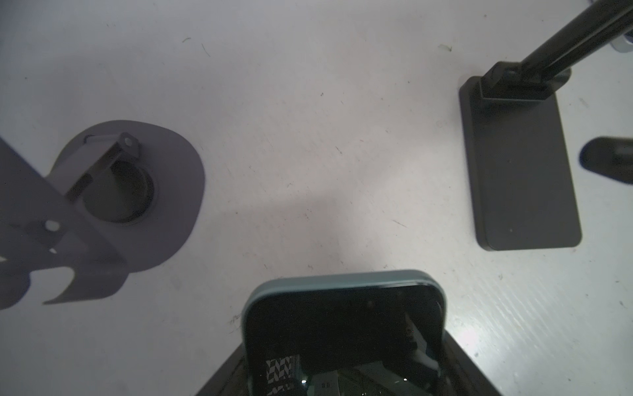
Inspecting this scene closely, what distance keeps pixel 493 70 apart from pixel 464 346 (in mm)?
170

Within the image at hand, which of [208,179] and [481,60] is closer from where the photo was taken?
[208,179]

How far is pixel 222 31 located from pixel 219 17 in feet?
0.035

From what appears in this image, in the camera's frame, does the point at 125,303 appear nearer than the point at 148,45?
Yes

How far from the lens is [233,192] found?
5.40 inches

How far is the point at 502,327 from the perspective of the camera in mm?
144

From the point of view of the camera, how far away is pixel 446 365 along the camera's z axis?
0.068 meters

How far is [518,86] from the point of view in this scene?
149 mm

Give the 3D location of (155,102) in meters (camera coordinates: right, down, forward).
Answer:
(-0.113, -0.064, 0.140)

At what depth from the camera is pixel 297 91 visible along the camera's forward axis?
0.497 feet

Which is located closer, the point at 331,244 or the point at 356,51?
the point at 331,244

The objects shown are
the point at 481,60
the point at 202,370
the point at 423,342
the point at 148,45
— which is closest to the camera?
the point at 423,342

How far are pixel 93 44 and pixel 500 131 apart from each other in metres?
0.275

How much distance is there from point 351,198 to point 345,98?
0.067 m

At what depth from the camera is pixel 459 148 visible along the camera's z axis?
15.8 centimetres

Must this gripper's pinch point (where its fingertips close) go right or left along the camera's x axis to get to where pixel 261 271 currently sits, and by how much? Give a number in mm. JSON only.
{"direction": "left", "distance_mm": 44}

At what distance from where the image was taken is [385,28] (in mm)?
166

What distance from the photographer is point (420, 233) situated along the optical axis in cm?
14.6

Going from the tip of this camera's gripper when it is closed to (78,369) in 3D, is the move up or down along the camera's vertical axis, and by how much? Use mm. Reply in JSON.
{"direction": "down", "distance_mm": 27}

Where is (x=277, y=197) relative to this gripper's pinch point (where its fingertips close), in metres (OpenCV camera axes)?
(-0.036, -0.058, 0.044)

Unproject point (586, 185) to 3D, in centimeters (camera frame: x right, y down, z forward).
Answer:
(18.9, -1.8, 16.6)

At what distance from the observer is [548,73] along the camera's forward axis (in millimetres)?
138

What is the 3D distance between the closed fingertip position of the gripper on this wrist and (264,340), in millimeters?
30

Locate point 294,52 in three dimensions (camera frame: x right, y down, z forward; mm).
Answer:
(-27, -104, 156)

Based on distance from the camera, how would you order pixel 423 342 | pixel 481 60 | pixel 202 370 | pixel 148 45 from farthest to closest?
pixel 481 60 > pixel 148 45 > pixel 202 370 > pixel 423 342

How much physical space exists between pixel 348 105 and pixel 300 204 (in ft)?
0.241

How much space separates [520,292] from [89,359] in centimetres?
25.7
